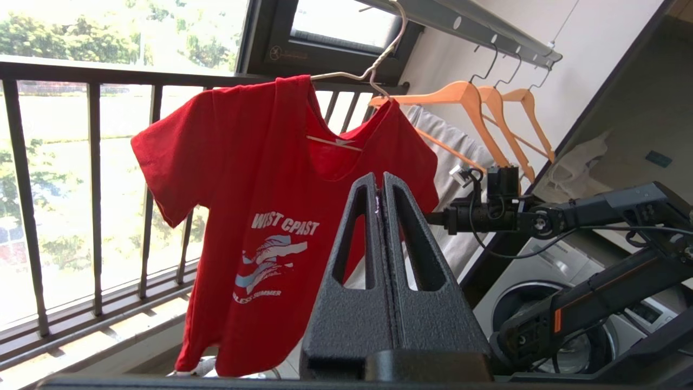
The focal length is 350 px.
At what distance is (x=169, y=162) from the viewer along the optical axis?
17.22 inches

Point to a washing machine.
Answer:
(528, 294)

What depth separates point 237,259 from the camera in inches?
21.53

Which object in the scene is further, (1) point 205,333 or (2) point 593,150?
(2) point 593,150

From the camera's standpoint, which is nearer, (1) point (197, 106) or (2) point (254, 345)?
(1) point (197, 106)

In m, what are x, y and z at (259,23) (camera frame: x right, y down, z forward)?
(-0.214, -0.429, 0.851)

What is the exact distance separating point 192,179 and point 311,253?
21.9 centimetres

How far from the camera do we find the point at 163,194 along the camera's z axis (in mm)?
446

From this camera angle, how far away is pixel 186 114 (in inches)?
16.69

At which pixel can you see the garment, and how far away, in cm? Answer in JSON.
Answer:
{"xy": [260, 179], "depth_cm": 49.3}

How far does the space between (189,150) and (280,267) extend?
0.767 feet

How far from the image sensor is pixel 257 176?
491mm

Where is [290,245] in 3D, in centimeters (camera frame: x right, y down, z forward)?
(-9.1, 7.2, 55.8)

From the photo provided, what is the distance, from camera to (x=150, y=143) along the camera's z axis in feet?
1.445

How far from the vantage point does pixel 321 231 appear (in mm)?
567

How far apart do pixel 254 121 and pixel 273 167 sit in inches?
2.68

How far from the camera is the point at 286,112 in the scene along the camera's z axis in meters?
0.470

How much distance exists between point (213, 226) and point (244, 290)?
123mm
